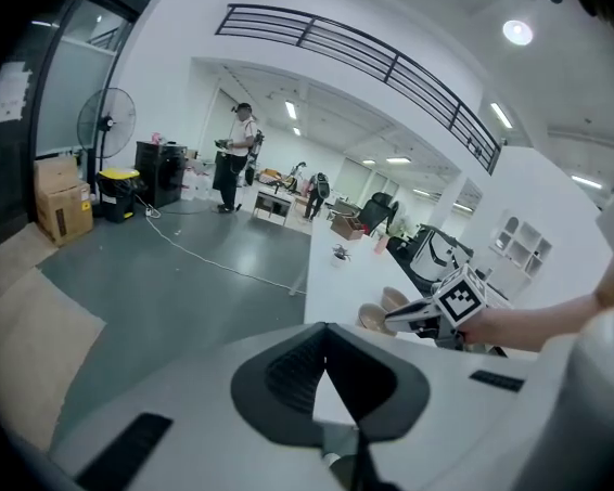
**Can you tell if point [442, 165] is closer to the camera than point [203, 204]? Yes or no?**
no

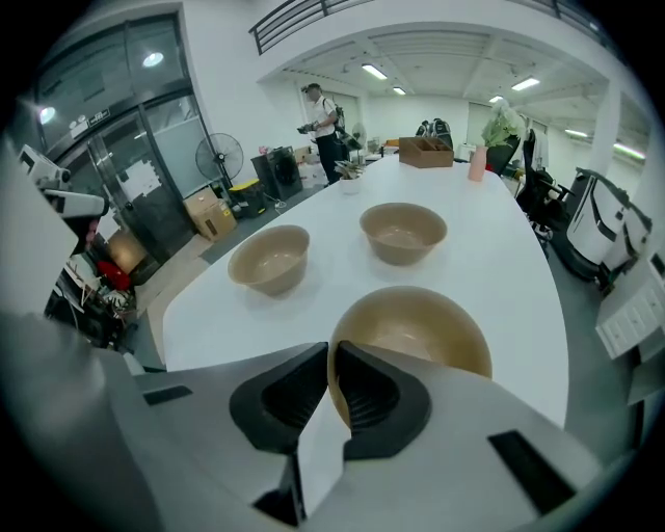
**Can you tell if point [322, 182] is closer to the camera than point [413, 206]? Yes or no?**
no

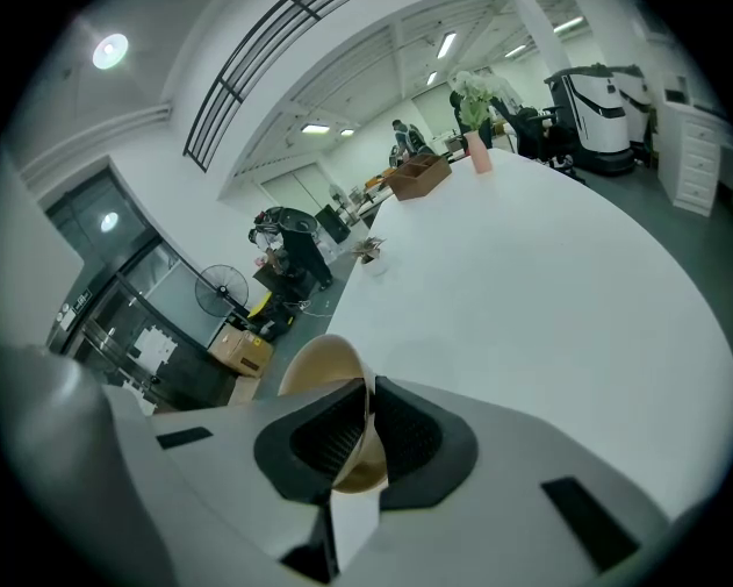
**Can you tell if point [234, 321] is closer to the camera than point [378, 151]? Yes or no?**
yes

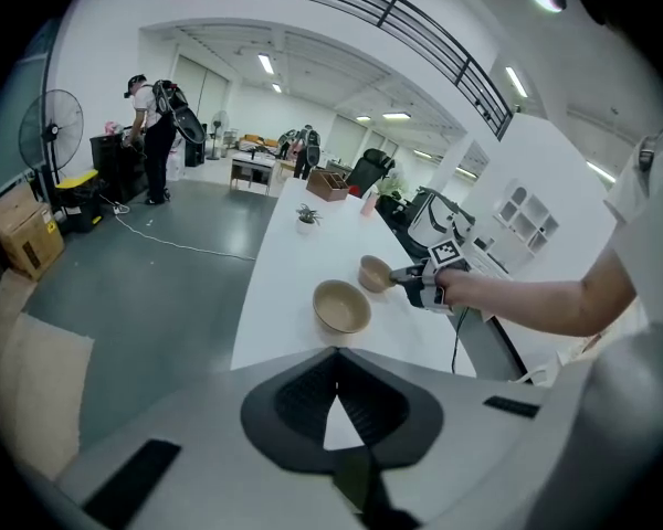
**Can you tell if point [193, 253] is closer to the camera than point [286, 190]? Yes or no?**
no

